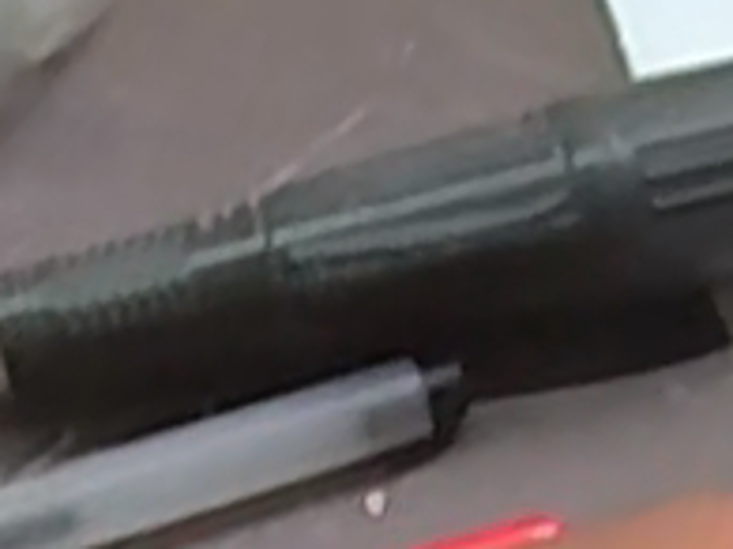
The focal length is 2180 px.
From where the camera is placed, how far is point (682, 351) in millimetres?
271

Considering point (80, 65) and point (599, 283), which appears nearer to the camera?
point (599, 283)

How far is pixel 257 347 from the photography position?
0.260m

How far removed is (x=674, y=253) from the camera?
26.4cm

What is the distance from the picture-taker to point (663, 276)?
0.871 ft

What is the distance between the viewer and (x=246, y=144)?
0.977 feet

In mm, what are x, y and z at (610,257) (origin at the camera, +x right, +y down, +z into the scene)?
(29, -2, 262)

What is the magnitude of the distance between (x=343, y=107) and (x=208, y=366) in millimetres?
55

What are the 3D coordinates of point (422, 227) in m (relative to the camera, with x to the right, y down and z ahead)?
(0.007, -0.006, 0.260)

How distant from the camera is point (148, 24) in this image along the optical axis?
307mm

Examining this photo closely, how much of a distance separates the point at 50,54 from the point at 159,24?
0.052 ft

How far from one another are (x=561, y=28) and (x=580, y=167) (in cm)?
5.1

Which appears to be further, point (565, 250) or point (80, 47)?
point (80, 47)

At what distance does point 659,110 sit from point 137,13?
8.2 centimetres

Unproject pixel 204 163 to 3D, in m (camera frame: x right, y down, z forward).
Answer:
(-0.022, -0.015, 0.296)

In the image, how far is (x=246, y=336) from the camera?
260mm

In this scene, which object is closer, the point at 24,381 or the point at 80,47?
the point at 24,381

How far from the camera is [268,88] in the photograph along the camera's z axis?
30.3 cm

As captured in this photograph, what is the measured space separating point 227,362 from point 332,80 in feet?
0.191

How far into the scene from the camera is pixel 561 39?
1.002 feet

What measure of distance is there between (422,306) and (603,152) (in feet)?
0.094
